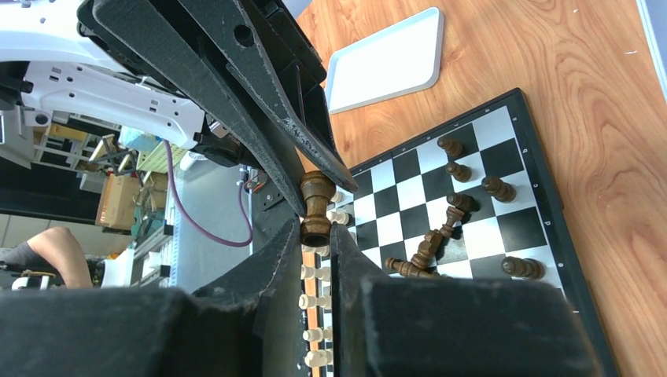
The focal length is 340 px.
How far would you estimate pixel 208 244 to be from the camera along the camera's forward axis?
28.46 inches

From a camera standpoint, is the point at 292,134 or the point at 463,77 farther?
the point at 463,77

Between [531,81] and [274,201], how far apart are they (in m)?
0.397

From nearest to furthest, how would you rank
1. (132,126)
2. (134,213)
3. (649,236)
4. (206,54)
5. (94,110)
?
(206,54)
(649,236)
(94,110)
(132,126)
(134,213)

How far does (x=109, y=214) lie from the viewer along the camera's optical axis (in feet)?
11.046

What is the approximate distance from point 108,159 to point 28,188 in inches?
36.68

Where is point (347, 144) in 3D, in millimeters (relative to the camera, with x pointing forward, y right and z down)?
(472, 24, -59)

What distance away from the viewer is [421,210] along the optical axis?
1.123ft

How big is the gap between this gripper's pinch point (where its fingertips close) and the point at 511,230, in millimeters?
201

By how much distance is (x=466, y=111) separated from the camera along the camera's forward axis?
0.349 meters

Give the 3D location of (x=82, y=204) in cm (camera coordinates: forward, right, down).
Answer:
(397.5, -293.7, 21.4)

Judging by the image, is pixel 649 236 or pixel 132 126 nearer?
pixel 649 236

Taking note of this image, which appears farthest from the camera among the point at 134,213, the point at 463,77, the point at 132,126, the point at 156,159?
the point at 134,213

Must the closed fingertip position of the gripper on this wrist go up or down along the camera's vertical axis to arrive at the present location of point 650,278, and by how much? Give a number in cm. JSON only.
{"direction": "down", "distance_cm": 4.3}

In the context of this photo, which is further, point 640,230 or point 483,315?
point 640,230

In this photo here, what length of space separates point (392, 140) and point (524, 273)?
214 mm

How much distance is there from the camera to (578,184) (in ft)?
0.862

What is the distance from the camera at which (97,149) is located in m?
3.760

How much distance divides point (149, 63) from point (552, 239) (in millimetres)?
284

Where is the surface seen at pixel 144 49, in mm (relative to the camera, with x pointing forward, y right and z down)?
(138, -77, -57)

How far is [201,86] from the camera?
0.478 feet

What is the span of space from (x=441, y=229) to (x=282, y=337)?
0.241 m

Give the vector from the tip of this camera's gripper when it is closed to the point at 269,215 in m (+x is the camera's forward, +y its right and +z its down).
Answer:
(0.422, -0.097, 0.031)

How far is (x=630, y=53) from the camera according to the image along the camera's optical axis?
257 mm

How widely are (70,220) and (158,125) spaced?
4.264 metres

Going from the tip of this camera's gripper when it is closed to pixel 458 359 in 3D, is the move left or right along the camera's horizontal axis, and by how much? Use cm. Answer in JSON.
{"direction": "right", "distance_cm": 1.7}

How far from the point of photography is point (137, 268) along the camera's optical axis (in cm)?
104.5
